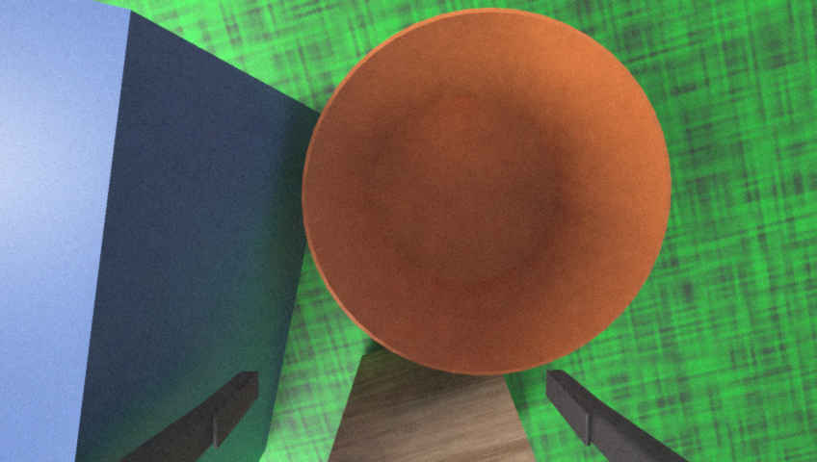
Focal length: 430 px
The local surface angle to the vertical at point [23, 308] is 90°.
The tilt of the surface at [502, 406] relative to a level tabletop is 90°.
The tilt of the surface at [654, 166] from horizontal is 84°.
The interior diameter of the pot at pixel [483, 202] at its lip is 13.4 cm.
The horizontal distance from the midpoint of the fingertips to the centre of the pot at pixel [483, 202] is 6.8 cm.
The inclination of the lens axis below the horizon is 82°.
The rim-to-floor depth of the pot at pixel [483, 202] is 7.4 cm.
